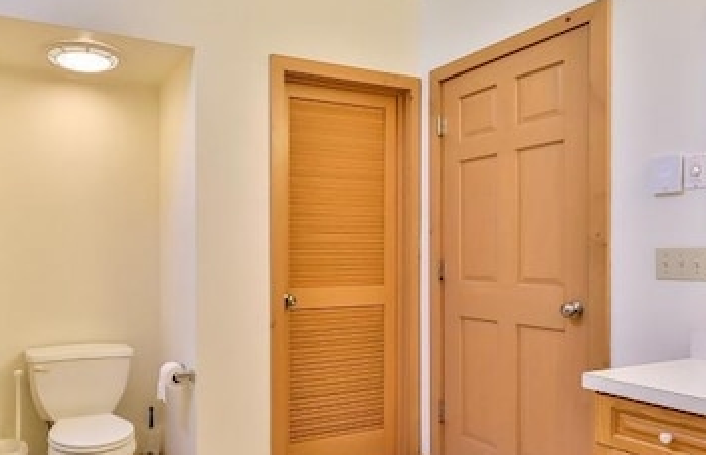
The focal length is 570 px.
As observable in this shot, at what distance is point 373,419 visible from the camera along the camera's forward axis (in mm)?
3017

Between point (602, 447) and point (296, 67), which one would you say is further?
point (296, 67)

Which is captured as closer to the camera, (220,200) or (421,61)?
(220,200)

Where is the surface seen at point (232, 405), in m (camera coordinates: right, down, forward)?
(-0.55, 0.80, 2.49)

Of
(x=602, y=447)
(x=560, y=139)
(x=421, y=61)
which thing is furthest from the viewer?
(x=421, y=61)

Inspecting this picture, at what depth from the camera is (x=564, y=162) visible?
8.06 feet

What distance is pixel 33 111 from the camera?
2554mm

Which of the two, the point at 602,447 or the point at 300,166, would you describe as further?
the point at 300,166

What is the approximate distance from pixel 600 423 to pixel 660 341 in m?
0.55

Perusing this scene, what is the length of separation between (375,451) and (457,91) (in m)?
1.87

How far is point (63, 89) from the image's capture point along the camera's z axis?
264 centimetres

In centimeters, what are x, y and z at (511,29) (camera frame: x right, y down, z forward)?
(66, -86, 266)

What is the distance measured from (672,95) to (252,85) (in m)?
1.58

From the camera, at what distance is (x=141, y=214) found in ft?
9.41

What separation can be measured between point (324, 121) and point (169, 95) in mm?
790

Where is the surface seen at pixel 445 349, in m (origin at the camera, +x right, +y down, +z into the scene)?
(0.43, 0.60, 2.92)

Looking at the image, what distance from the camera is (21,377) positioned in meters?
2.40

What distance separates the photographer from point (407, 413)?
3.03 meters

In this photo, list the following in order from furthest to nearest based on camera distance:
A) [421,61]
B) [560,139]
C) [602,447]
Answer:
[421,61] → [560,139] → [602,447]

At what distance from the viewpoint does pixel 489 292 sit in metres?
2.71

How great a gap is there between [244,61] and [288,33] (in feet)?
0.92

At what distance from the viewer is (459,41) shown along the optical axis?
2.89m

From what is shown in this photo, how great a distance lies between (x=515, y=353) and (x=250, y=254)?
1.23 meters
